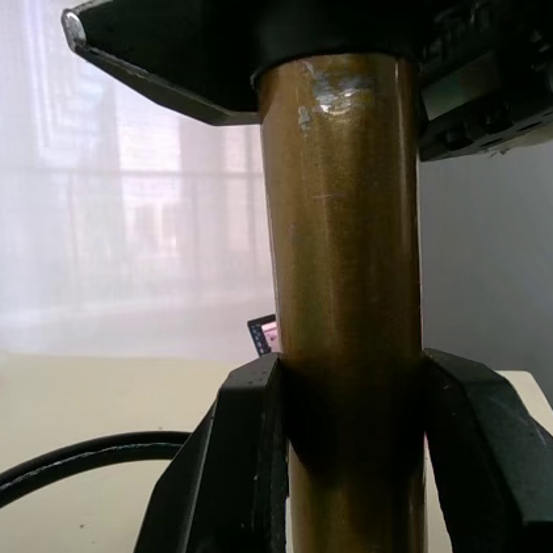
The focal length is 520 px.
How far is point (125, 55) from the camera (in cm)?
8.1
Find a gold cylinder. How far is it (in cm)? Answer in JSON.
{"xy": [338, 137], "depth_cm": 8.1}
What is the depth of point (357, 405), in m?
0.086
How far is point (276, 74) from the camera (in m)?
0.084
